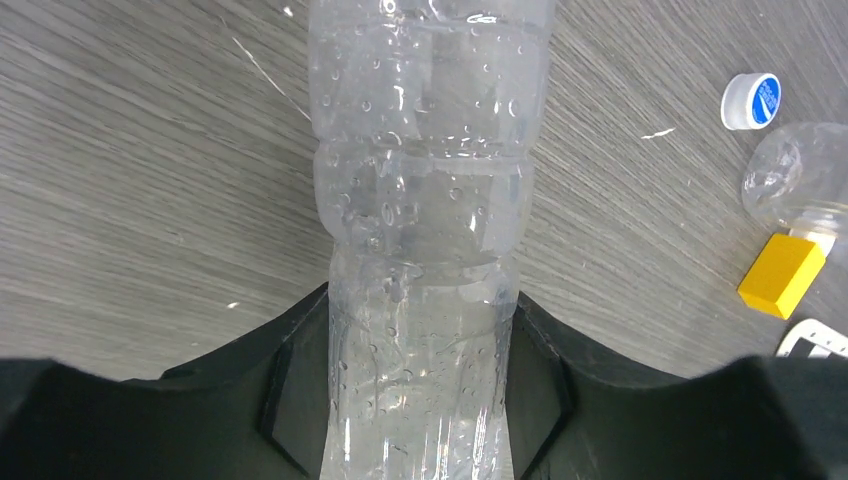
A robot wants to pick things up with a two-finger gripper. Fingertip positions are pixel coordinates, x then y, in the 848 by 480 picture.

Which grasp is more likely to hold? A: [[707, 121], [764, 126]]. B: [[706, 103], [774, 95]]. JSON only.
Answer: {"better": "B", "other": "blocked"}

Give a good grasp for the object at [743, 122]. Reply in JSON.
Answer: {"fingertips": [[721, 136], [764, 71]]}

